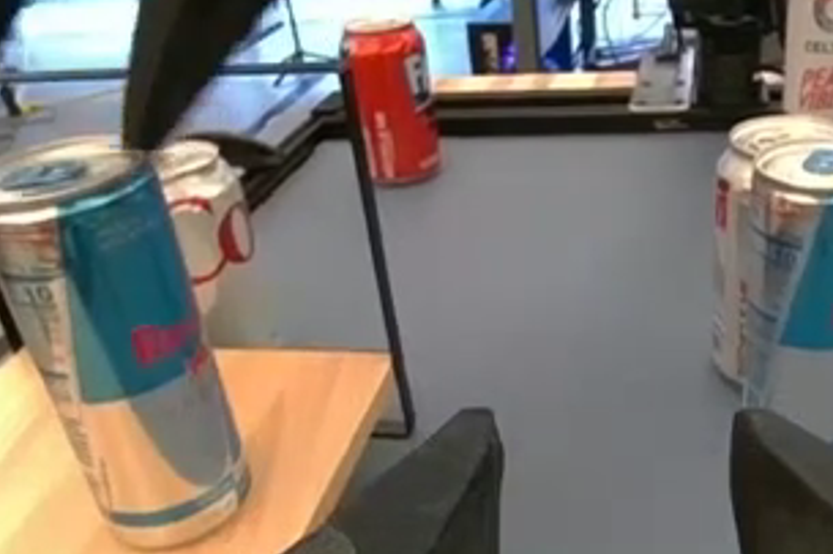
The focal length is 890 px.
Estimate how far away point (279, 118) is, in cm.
79.8
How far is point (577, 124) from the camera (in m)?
0.793
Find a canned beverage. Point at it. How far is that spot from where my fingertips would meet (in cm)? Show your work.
Where the fingertips would meet: at (614, 456), depth ≈ 11.0 cm
Canned beverage: at (72, 222), depth ≈ 25.9 cm
Forward = object depth - fingertip depth = 25.9 - 11.0 = 14.9 cm
Right of the fingertips ≈ -14.6 cm
Down from the fingertips ≈ -4.3 cm
Distance = √(forward² + right² + down²) = √(14.9² + (-14.6)² + (-4.3)²) = 21.3 cm
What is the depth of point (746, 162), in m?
0.384
